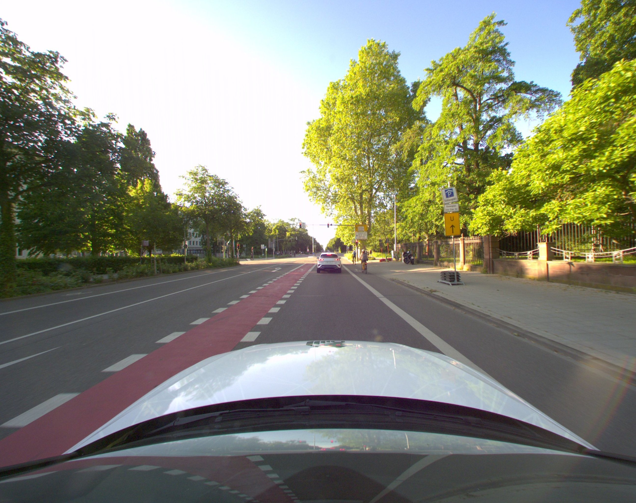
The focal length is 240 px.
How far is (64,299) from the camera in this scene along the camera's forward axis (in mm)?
9050

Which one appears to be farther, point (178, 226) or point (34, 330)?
point (178, 226)

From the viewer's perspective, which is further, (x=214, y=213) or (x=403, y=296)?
(x=214, y=213)

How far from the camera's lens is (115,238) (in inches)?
868

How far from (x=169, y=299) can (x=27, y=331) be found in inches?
129

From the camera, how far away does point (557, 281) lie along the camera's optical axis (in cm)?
867

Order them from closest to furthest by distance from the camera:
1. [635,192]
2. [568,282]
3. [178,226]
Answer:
[635,192] → [568,282] → [178,226]

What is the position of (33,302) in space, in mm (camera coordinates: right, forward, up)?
(-10508, 8648, -1886)

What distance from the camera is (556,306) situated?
5.59 meters

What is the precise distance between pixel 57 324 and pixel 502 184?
14261 millimetres

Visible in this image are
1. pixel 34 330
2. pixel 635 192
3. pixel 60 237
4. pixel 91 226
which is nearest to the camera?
pixel 34 330

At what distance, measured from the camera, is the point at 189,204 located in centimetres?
2872

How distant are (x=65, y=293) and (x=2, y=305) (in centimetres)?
266

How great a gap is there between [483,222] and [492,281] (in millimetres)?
2494

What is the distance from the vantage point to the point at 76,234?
77.5 ft

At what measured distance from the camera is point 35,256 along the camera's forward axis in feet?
52.9

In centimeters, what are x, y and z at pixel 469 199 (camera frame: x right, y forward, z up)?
(977, 1584, 333)

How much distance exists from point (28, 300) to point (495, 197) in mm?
18566

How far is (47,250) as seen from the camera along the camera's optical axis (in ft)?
65.5

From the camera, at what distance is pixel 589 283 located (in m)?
7.59

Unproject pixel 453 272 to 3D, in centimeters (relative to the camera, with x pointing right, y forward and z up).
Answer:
(762, 1384, -126)

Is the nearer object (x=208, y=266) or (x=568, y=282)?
(x=568, y=282)

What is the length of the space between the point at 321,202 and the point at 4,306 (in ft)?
107
